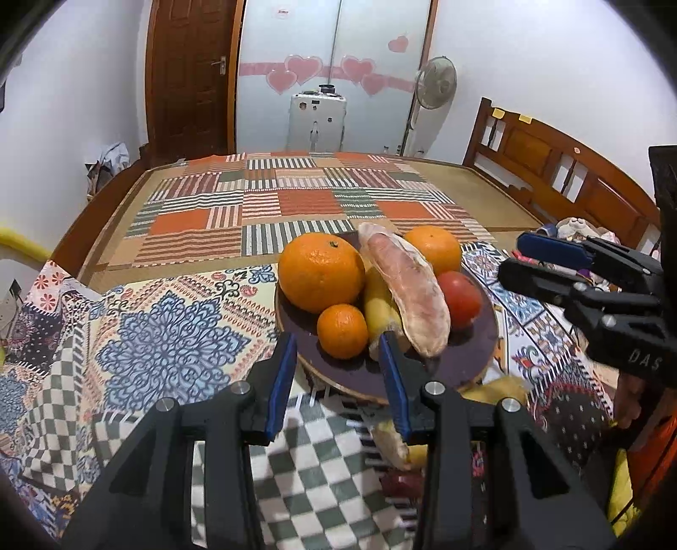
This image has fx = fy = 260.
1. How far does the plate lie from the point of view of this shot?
Its depth is about 17.7 cm.
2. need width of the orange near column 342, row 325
I'd put it at 3.2 cm.
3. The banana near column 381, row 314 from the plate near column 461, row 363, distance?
~7.9 cm
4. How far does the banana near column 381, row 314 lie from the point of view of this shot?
Its depth is about 17.4 cm.
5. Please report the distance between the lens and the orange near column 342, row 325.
That's 16.3 cm.
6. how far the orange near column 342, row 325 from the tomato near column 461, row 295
Roughly 9.7 cm.
